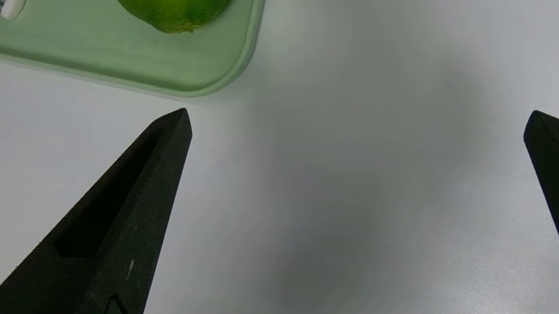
Q: For this image, determine the depth of pixel <5, 98>. Report lengths in m.
A: Around 0.286 m.
Q: Looking at this photo, is pixel <470, 125> farther from the camera than pixel <128, 78>? Answer yes or no.
A: No.
Q: Which one's further back, pixel <513, 310> or pixel <49, 8>?
A: Pixel <49, 8>.
